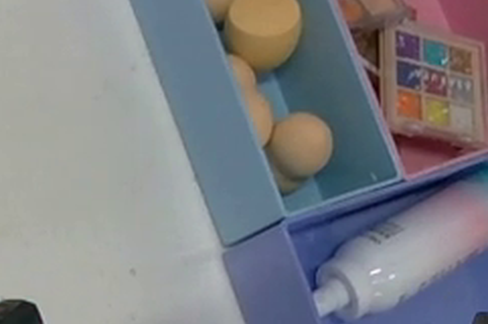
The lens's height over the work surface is 38 centimeters.
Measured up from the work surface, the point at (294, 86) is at 2 centimeters.
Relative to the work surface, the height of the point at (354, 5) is 4 centimeters.
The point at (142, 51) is 0 centimeters above the work surface.
